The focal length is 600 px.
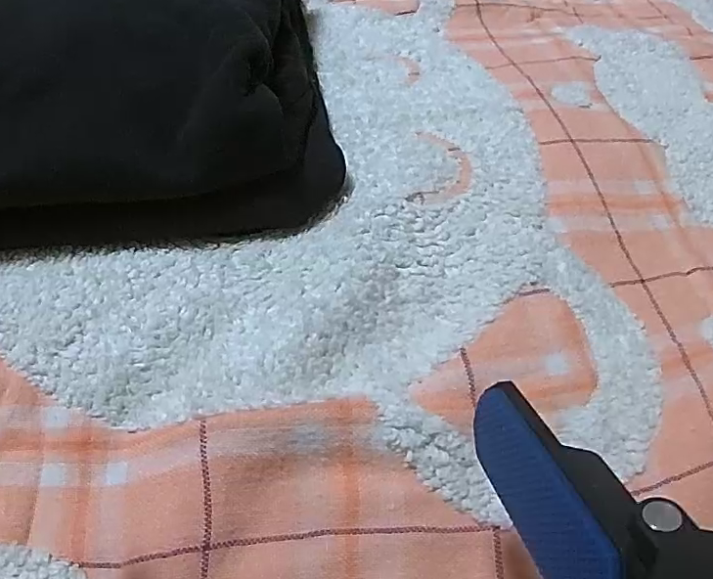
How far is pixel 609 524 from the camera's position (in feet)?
0.244

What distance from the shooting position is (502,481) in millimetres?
106

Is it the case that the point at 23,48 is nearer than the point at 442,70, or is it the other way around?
the point at 23,48

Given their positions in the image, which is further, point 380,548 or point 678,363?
point 678,363

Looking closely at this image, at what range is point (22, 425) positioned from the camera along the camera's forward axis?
162 mm

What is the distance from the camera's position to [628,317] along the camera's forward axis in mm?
195

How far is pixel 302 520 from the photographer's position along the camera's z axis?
15.3cm

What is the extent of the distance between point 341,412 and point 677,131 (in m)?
0.228

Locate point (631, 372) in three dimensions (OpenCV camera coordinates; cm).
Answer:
(9.1, 2.8, 18.1)

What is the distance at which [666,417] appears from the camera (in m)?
0.169

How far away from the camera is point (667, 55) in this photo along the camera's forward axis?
320mm

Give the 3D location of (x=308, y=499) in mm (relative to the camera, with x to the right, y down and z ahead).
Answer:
(-11, 57, 156)

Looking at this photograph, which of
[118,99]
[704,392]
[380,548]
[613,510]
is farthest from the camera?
[118,99]

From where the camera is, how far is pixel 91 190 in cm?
19.2

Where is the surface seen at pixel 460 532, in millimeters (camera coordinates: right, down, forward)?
(30, 65, 152)

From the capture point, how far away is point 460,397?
0.575ft

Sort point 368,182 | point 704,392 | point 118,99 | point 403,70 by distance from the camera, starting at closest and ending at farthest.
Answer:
point 704,392 → point 118,99 → point 368,182 → point 403,70

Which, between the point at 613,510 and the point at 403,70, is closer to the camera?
the point at 613,510

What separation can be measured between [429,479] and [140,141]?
14.9cm

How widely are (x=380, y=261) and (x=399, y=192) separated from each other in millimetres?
35

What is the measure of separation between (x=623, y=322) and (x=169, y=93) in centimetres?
18.4

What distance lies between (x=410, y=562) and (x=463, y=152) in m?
0.163

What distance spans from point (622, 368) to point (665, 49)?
0.251 m
